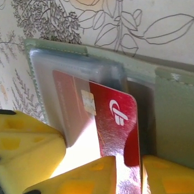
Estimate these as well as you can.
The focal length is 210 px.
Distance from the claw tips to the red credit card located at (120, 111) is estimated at 0.03m.
